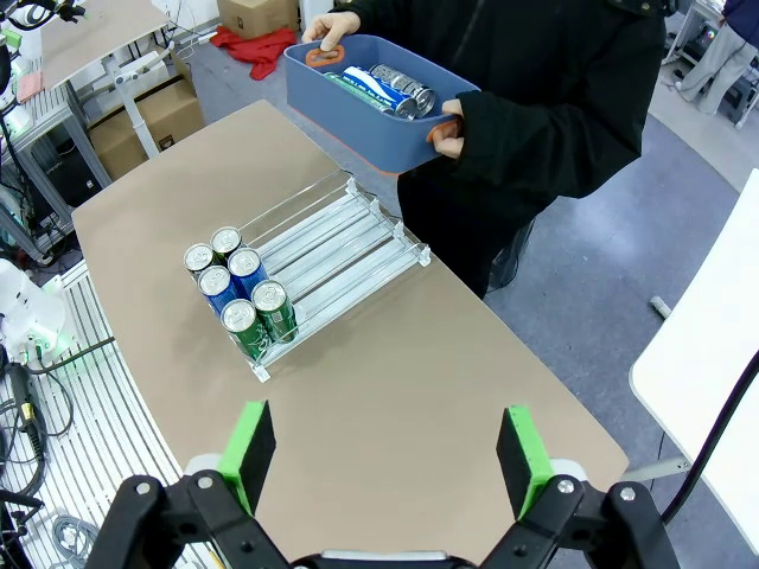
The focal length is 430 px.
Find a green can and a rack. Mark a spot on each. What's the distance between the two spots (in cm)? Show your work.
Green can: pixel (275, 308), depth ≈ 59.6 cm
Rack: pixel (330, 243), depth ≈ 81.0 cm
Difference in the image plane ≈ 13.0 cm
Depth difference = 81.0 − 59.6 = 21.4 cm
Distance = √(difference in the image plane² + depth difference²) = √(13.0² + 21.4²) = 25.0 cm
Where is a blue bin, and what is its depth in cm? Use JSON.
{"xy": [394, 145], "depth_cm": 54.2}
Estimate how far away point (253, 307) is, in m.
0.592
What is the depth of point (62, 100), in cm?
131.1
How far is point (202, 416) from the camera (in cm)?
65.2
